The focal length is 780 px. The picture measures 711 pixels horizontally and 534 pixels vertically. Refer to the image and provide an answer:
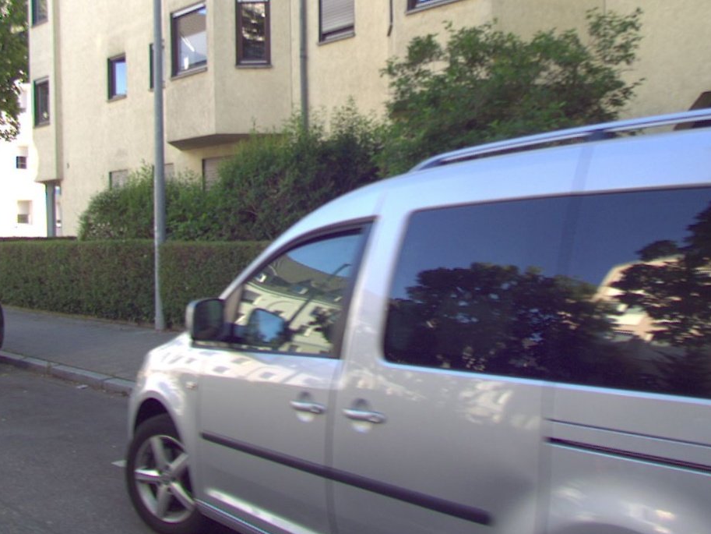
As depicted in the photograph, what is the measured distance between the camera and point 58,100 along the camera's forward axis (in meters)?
20.2

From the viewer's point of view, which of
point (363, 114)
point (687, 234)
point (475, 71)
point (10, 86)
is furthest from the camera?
point (10, 86)

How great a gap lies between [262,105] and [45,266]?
4924 mm

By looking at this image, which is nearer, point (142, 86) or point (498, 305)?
point (498, 305)

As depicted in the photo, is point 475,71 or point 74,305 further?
point 74,305

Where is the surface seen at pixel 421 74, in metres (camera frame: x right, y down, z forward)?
(0.75, -2.15, 8.90)

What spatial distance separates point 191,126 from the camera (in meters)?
14.6

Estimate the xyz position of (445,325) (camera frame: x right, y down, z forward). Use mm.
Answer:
(503, 317, 4445)

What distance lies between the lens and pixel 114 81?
61.4ft

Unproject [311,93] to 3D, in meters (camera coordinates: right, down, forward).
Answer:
(-0.81, -3.03, 13.81)

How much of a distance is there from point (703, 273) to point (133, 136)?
17.3 m

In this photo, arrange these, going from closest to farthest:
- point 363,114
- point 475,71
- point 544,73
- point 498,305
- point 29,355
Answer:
point 498,305 → point 544,73 → point 475,71 → point 29,355 → point 363,114

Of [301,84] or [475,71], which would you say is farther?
[301,84]

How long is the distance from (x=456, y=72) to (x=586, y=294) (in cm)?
684

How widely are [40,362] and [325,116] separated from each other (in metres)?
6.42

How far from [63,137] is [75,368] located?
1269 cm

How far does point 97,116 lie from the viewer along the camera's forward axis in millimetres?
19047

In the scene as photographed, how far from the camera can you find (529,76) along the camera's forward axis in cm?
793

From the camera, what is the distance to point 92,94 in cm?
1919

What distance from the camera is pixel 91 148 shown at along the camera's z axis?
1929 centimetres

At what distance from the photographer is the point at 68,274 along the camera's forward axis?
44.5 feet

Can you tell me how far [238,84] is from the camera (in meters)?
14.1

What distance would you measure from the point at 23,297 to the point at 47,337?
12.2 ft
